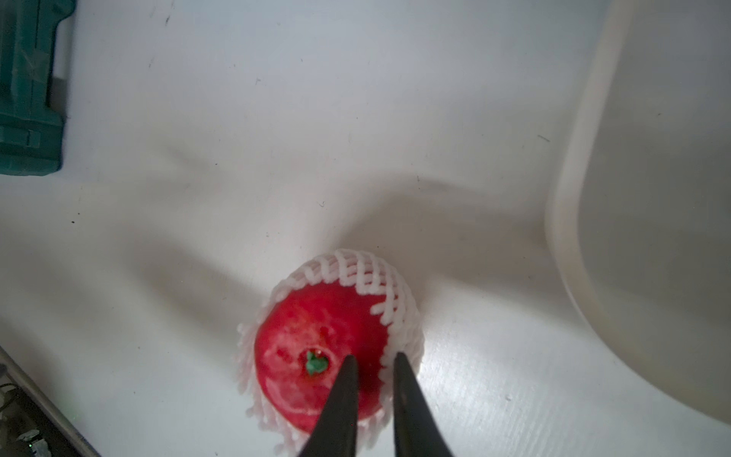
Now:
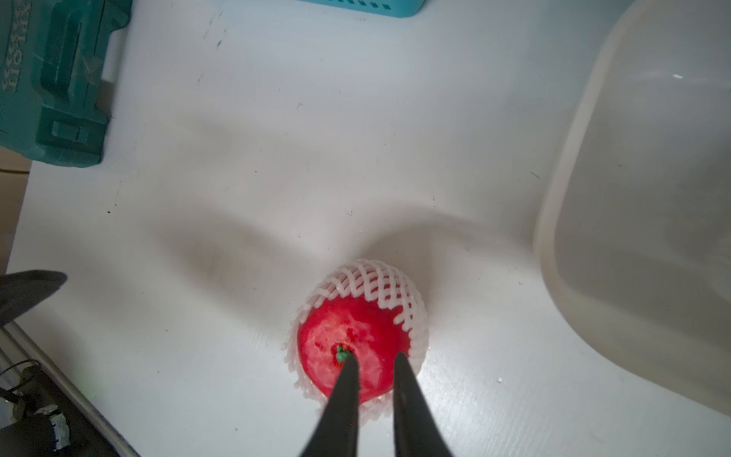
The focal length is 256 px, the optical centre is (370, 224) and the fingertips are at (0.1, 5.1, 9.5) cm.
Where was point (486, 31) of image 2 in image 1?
out of view
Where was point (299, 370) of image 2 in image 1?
[256, 391]
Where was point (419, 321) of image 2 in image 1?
[406, 317]
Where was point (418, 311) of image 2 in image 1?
[407, 305]
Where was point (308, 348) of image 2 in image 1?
[268, 360]
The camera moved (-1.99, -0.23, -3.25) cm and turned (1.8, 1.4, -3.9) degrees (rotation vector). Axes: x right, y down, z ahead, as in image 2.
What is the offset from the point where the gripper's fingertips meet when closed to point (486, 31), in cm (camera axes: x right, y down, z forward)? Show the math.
Same point in image 1: out of view, so can't triangulate
Depth by eye: about 18.1 cm
Right of the camera: about 8.1 cm
Down from the camera: about -12.7 cm
From the fingertips = (right, down, depth) - fingertips = (8.1, -12.7, 18.1) - (0.1, 5.1, 9.5) = (8.0, -17.8, 8.6) cm
Between the fingers? no
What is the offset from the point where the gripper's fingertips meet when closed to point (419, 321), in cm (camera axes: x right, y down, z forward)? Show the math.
Same point in image 1: (406, 317)
Lens distortion: small
Without the rotation = (406, 317) rotated by (-1.8, -1.4, 3.9) degrees = (393, 328)
Parallax in x = 393 - 419 = -26 px
Pixels from centre = 393 - 370 = 23 px
Depth = (focal length * move right - pixels from centre * move ahead) / parallax = (256 * (-1.99) - 23 * (-3.25)) / (-26) = (-509.44 - (-74.75)) / (-26) = -434.69 / (-26) = 16.7 cm
Right of the camera: about 3.2 cm
Down from the camera: about 5.9 cm
From the fingertips = (right, down, depth) - fingertips = (3.2, 5.9, 16.7) - (0.1, 5.1, 9.5) = (3.1, 0.8, 7.2) cm
Between the fingers? no
